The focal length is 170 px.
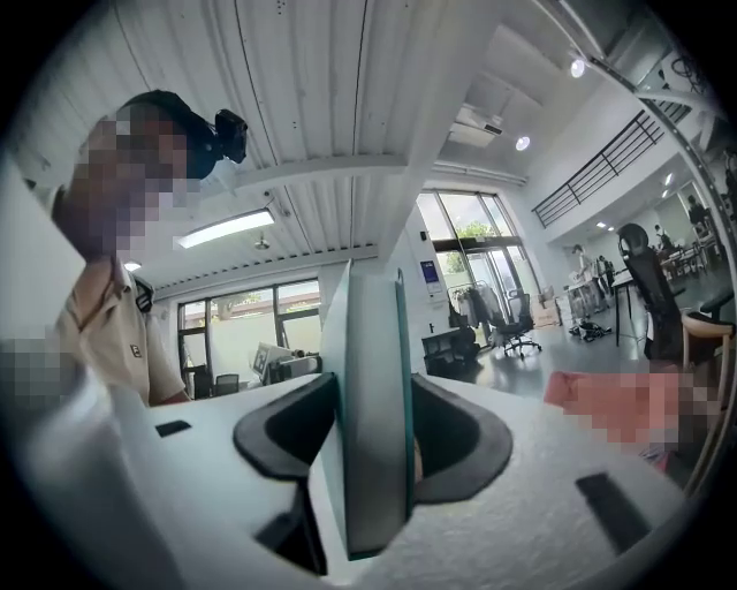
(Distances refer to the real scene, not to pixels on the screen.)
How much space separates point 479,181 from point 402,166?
4783 millimetres

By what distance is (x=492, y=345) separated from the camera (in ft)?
10.51

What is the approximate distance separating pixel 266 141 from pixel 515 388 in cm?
398.6

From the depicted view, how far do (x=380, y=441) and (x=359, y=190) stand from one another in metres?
2.28

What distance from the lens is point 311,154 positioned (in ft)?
4.42

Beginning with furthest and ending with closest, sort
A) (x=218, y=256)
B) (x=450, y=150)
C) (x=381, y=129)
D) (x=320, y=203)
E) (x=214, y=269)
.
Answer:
(x=450, y=150) > (x=214, y=269) > (x=218, y=256) > (x=320, y=203) > (x=381, y=129)

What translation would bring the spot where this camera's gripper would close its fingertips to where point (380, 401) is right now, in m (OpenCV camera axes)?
(0.013, 0.008, -0.021)

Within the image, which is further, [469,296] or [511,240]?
[511,240]

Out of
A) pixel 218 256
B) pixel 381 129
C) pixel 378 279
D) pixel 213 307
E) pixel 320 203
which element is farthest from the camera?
pixel 213 307

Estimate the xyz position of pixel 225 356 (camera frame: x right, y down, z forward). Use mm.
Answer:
(-3017, 1393, 2882)

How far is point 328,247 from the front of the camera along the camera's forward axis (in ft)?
10.14

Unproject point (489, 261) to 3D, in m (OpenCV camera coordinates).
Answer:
(3.212, -0.778, 4.030)

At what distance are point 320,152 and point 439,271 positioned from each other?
9.963 ft

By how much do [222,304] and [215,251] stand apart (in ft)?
4.82

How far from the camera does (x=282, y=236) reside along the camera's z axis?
2.45 meters

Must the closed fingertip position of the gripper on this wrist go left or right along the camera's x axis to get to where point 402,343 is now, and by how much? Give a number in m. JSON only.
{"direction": "right", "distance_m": 0.026}

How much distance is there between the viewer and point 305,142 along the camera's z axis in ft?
3.94

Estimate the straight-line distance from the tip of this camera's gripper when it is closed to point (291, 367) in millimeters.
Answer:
209

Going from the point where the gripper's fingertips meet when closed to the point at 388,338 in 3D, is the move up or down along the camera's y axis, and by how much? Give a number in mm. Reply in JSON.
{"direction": "up", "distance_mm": 25}

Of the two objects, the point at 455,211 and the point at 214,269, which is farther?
the point at 455,211

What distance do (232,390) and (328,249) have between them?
3.15m

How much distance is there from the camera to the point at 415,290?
331.4 cm

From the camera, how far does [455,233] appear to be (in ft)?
13.32

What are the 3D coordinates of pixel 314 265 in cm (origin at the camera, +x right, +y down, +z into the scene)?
(-104.3, -47.5, 323.1)

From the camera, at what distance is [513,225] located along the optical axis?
4.41 meters

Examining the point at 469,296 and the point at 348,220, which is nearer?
the point at 348,220

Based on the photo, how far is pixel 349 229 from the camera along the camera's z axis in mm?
2723
